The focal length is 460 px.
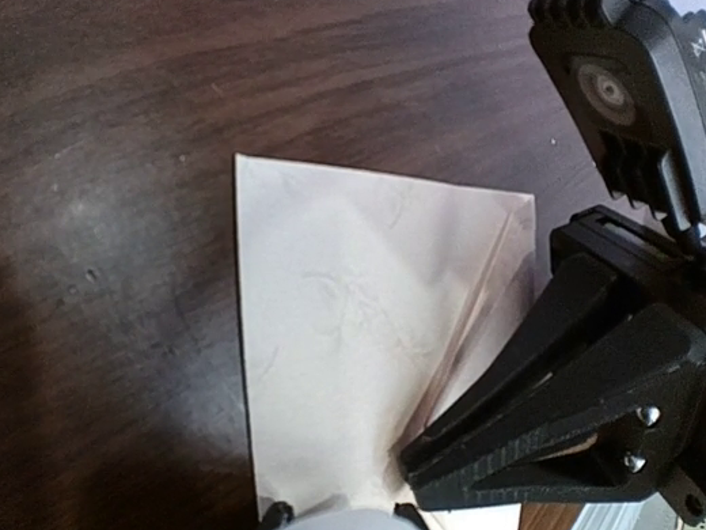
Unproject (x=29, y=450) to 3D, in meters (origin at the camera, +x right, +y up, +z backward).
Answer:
(-0.057, -0.032, -0.061)

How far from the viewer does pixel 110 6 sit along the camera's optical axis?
0.243 ft

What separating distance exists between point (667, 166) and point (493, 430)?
0.071 metres

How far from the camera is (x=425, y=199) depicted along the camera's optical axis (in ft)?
0.429

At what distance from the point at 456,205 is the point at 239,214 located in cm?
7.4

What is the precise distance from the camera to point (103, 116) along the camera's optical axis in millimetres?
74

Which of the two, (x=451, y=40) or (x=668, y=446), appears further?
(x=451, y=40)

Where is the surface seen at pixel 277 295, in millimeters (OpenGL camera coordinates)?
(-16, -7, -97)

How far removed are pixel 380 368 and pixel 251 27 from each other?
90 mm

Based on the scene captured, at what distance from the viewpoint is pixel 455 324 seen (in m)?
0.137

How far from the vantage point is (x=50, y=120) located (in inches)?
2.65

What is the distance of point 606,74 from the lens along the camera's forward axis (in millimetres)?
74

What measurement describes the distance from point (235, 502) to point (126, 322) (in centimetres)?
4.5

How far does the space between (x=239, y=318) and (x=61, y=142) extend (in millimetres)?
50

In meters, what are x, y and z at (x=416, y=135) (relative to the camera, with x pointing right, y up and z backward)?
(0.019, 0.038, -0.131)

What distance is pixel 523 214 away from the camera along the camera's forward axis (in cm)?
17.0

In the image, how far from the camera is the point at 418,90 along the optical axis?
13.4cm

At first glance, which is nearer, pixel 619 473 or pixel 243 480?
pixel 243 480

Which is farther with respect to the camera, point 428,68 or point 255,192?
point 428,68

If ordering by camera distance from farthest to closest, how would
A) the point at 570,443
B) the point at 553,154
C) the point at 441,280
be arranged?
the point at 553,154
the point at 441,280
the point at 570,443

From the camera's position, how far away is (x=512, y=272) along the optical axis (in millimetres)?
161

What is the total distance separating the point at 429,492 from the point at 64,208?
105 mm

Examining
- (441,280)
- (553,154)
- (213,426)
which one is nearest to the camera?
(213,426)
